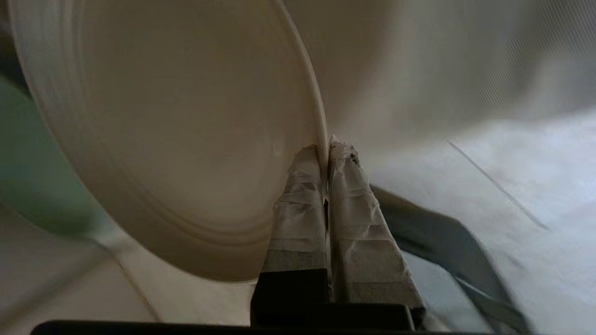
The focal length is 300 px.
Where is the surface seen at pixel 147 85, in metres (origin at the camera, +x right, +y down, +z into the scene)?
(-0.100, -0.054, 0.195)

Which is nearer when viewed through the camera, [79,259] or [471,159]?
[79,259]

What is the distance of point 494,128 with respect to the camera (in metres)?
0.533

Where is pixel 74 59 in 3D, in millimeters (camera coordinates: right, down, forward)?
(-140, -67, 183)

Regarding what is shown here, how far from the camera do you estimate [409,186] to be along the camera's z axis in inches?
25.84

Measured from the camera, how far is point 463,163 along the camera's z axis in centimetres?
58.6

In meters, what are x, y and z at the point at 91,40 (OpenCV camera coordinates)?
(-0.127, -0.078, 0.180)

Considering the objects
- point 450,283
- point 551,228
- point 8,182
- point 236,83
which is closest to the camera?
point 236,83

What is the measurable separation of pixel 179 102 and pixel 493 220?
643 mm

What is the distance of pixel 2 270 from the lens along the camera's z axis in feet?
1.156

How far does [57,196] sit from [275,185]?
0.295 metres

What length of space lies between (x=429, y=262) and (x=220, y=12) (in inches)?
17.23

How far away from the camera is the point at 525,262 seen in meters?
0.611

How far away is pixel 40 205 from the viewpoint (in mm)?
344

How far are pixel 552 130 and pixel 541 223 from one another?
0.187 metres

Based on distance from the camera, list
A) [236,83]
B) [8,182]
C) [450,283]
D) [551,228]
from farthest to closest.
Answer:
[551,228]
[450,283]
[8,182]
[236,83]

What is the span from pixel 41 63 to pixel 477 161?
63.4cm

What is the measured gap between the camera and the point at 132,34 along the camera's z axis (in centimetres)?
17.9

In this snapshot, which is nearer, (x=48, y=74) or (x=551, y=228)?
(x=48, y=74)

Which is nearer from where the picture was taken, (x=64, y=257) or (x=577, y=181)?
(x=64, y=257)

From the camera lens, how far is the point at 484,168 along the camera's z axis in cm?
57.3

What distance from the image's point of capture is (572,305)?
23.96 inches

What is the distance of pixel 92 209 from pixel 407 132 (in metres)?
0.520
